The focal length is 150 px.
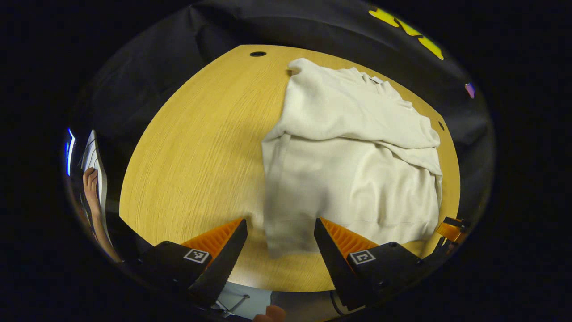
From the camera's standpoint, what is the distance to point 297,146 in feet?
0.612

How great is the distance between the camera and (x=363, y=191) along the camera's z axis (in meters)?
0.168

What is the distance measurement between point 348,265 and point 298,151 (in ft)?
0.511

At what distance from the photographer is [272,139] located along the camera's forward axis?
0.192 m

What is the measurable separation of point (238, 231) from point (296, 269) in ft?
0.370

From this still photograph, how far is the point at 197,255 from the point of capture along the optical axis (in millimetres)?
55

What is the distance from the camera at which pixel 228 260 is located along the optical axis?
7.8 cm

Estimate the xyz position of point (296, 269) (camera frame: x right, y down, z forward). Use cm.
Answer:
(1.5, 16.1, 14.3)

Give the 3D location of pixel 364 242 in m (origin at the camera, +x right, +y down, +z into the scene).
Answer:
(0.060, 0.067, 0.081)

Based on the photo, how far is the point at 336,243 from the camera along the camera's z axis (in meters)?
0.084

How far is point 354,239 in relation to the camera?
0.286 ft

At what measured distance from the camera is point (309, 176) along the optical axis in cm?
17.4

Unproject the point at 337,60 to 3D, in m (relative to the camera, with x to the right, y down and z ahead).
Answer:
(0.151, -0.343, 0.290)

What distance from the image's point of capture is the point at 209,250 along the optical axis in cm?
7.1
